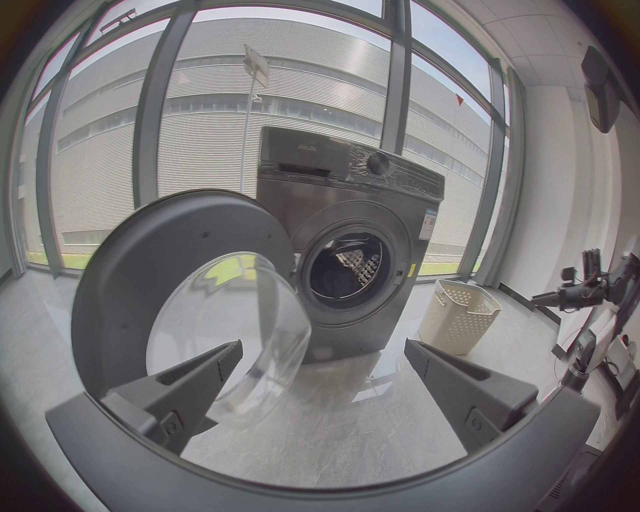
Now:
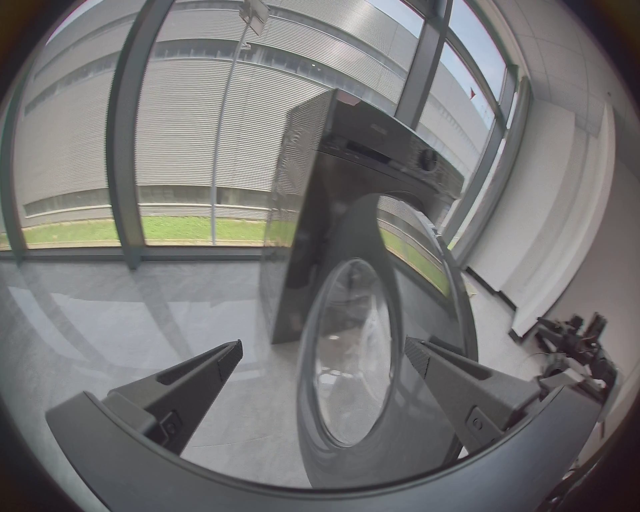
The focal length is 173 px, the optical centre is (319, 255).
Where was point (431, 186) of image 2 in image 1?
[394, 190]
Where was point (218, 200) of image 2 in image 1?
hidden
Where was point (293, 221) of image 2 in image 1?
hidden
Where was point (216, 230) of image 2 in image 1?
hidden
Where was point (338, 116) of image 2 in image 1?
[265, 147]
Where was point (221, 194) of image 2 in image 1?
hidden
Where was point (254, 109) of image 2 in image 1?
[251, 157]
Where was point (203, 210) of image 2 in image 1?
hidden
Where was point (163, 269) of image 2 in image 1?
hidden
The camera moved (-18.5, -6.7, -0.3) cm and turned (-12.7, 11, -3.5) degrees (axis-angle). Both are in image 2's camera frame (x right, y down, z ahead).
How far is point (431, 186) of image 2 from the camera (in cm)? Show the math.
In image 1: (394, 190)
Lens distortion: too large to triangulate
Estimated depth ≈ 42.3 cm
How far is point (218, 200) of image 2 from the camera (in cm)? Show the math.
In image 1: hidden, so can't triangulate
Estimated depth ≈ 84.2 cm
